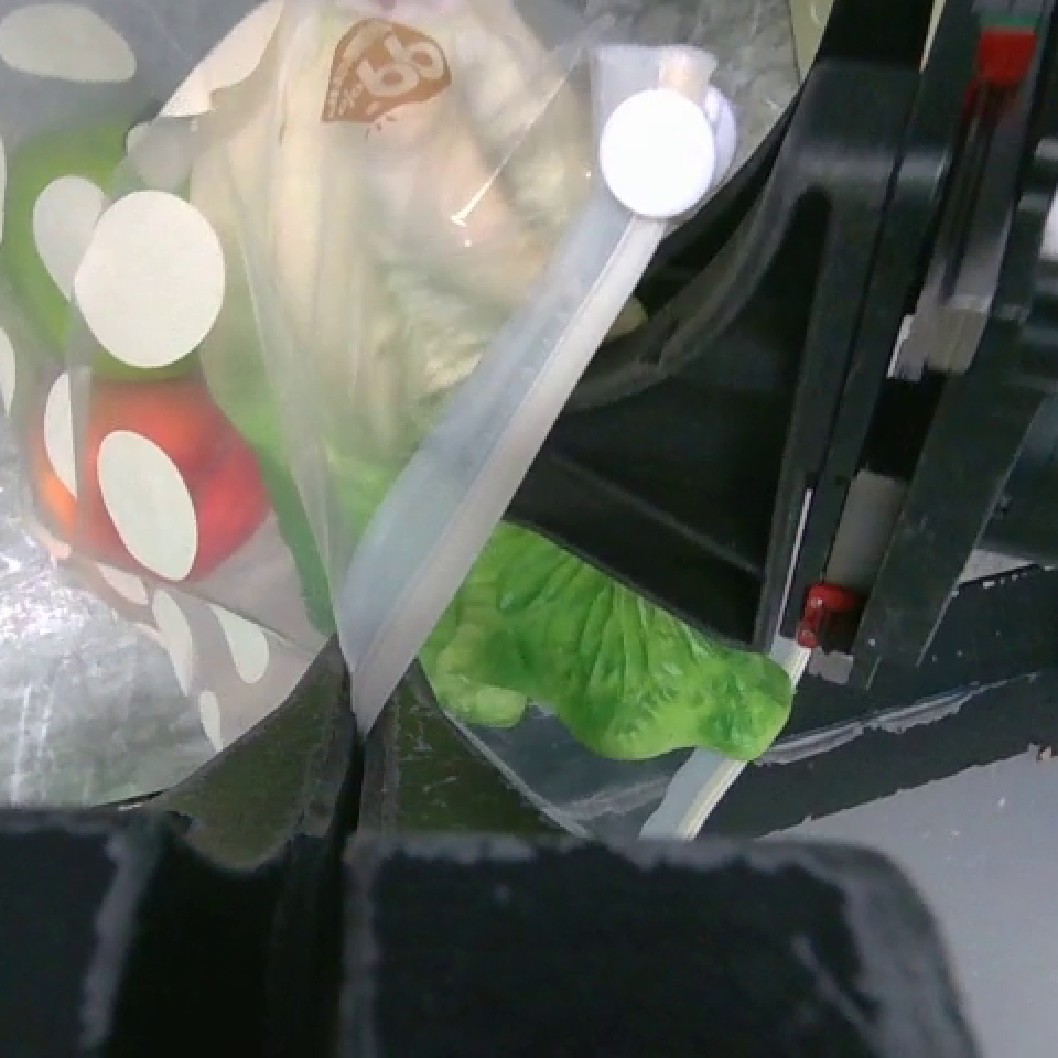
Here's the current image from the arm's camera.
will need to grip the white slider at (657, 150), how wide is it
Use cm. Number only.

1.5

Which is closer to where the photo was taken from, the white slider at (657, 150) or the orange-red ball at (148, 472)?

white slider

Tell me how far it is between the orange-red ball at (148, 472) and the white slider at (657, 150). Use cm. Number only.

10.5

